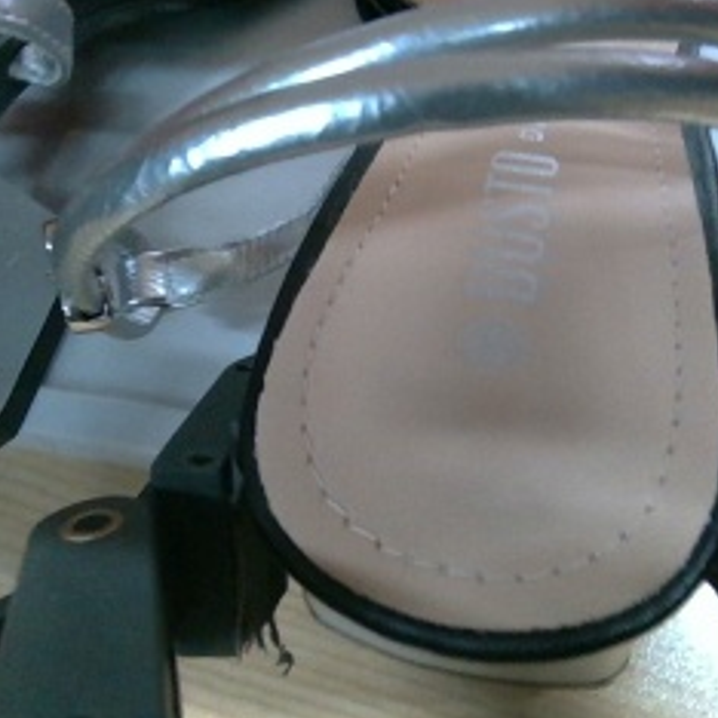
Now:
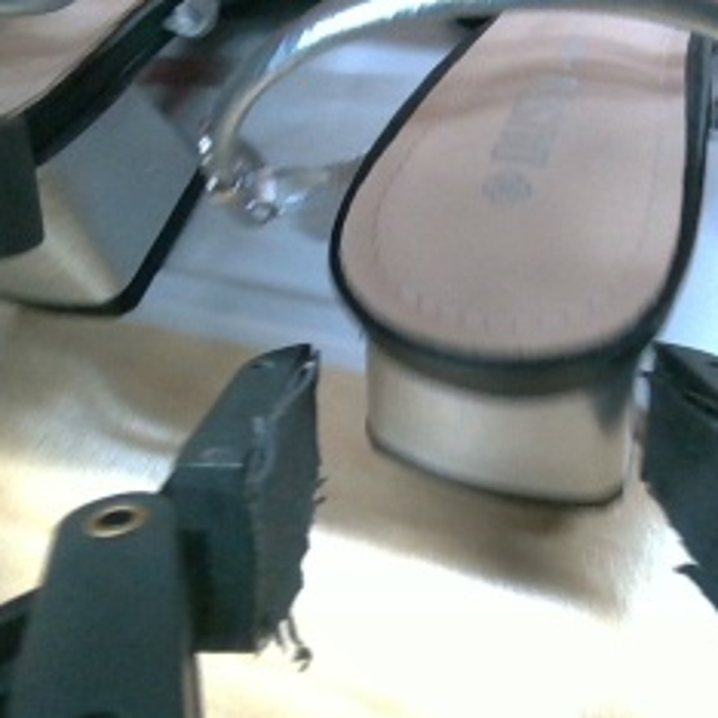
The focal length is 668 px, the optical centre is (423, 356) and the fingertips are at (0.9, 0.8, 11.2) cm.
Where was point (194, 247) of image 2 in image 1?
[74, 360]
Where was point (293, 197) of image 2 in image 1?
[188, 287]
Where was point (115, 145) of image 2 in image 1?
out of view
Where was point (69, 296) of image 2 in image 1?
out of view
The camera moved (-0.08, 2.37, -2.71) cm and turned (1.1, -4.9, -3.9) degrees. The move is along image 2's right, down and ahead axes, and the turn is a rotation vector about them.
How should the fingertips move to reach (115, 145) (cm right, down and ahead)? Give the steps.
Same point in image 1: out of view, so can't triangulate
Estimated depth ≈ 14.5 cm
Right of the camera = (x - centre x) × depth / focal length = (115 - 423) × 14.5 / 668 = -6.7 cm
Down from the camera = (y - centre y) × depth / focal length = (145 - 356) × 14.5 / 668 = -4.6 cm
From the fingertips = (right, down, depth) - fingertips = (-6.7, -4.6, 14.5) - (0.9, 0.8, 11.2) = (-7.6, -5.4, 3.3) cm
Between the fingers? no
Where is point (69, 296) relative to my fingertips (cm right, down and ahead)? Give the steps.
Same point in image 1: out of view, so can't triangulate
Estimated depth ≈ 15.0 cm
Right of the camera = (x - centre x) × depth / focal length = (69 - 423) × 15.0 / 668 = -7.9 cm
Down from the camera = (y - centre y) × depth / focal length = (296 - 356) × 15.0 / 668 = -1.3 cm
From the fingertips = (right, down, depth) - fingertips = (-7.9, -1.3, 15.0) - (0.9, 0.8, 11.2) = (-8.8, -2.1, 3.8) cm
Between the fingers? no
